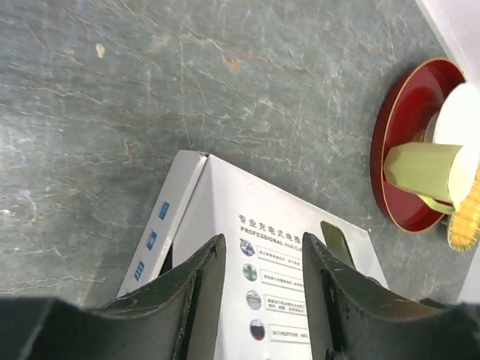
How far past the fingertips, in the pointing direction, is the pale yellow mug?
About 0.225 meters
How far past the fingertips, in the pointing direction, is the box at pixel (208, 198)?
About 0.081 meters
Where does the pale yellow mug sit laterally compared with the fingertips?
0.232 meters to the right
The gripper needs to line up with the box; what side-to-side move does that take?
0.044 meters to the left
